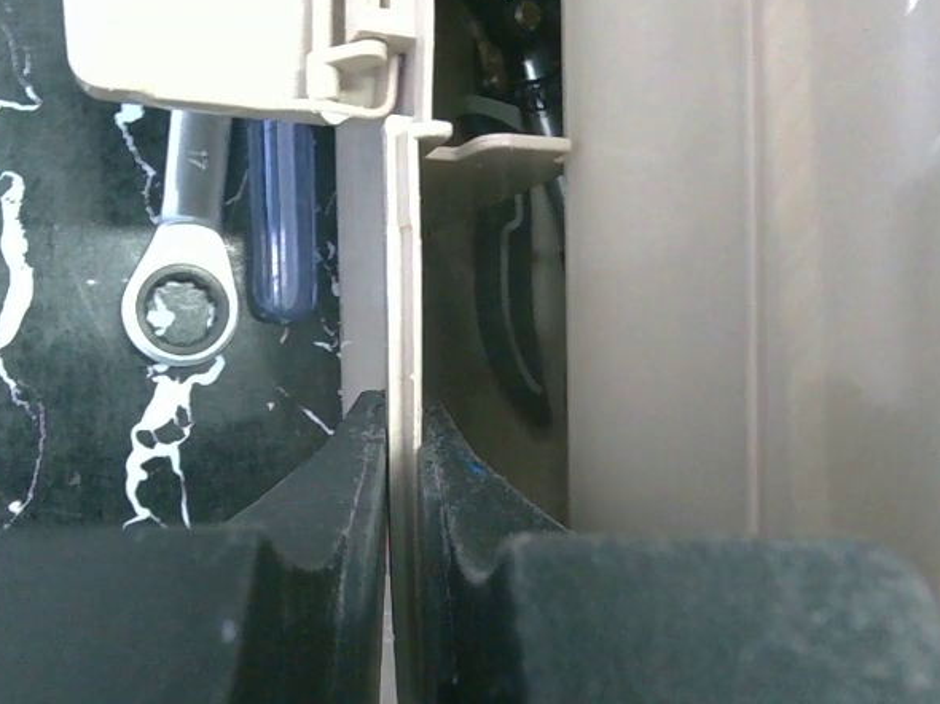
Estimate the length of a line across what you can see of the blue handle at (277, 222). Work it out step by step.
Real size ≈ 2.1 cm
Endpoints: (249, 222), (317, 222)
Apparent size = 317 - 249 = 68 px
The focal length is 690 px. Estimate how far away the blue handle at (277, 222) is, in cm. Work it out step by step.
Distance from the camera = focal length · real size / apparent size = 690 · 2.1 / 68 = 21.3 cm
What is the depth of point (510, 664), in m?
0.03
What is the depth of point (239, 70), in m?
0.12
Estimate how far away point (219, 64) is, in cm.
11.4
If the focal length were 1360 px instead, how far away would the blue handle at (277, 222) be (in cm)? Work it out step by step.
Distance from the camera = focal length · real size / apparent size = 1360 · 2.1 / 68 = 42.0 cm
